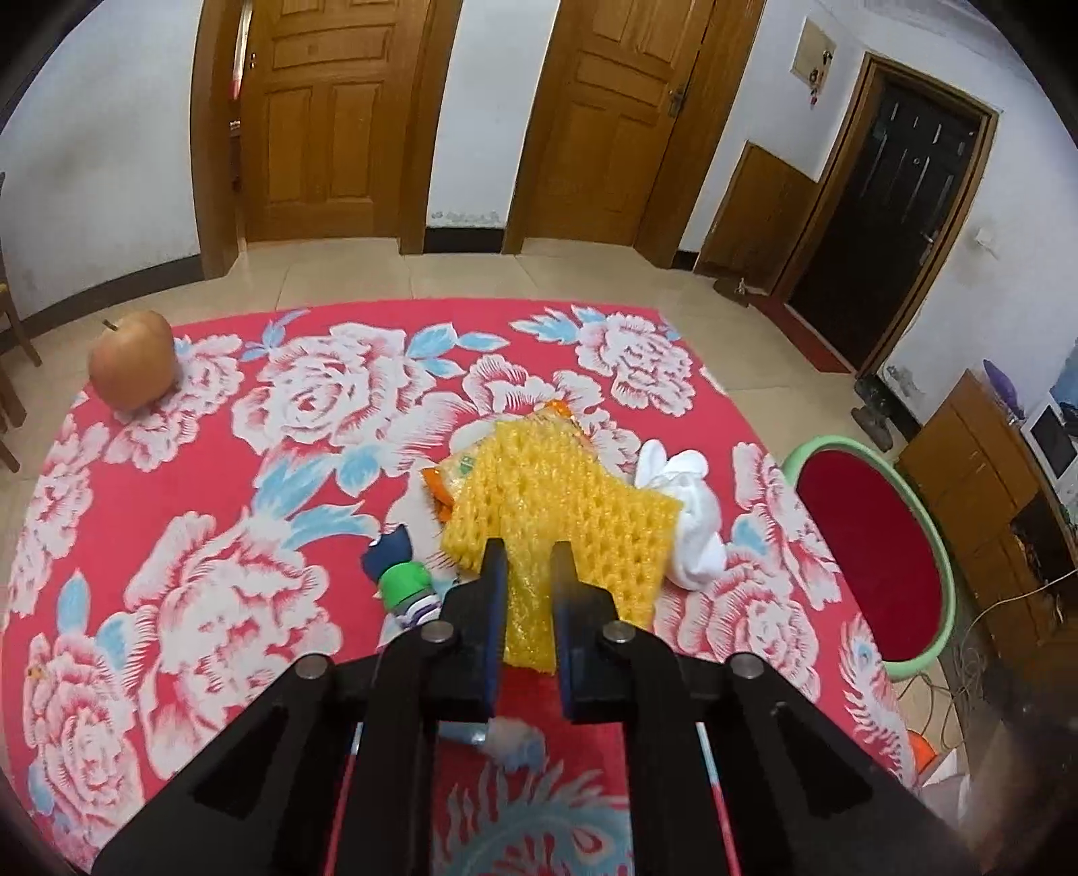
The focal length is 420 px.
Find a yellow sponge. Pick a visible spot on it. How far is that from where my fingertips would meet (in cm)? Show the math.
Where the fingertips would meet: at (532, 553), depth ≈ 13.1 cm
Yellow sponge: at (533, 490), depth ≈ 13.1 cm
Ahead = object depth - fingertip depth = 13.1 - 13.1 = 0.0 cm
Right of the fingertips ≈ 0.0 cm
Down from the fingertips ≈ -2.0 cm
Total distance = √(ahead² + right² + down²) = √(0.0² + 0.0² + (-2.0)²) = 2.0 cm
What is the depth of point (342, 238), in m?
1.60
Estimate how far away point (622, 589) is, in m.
0.13
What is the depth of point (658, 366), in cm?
32.8
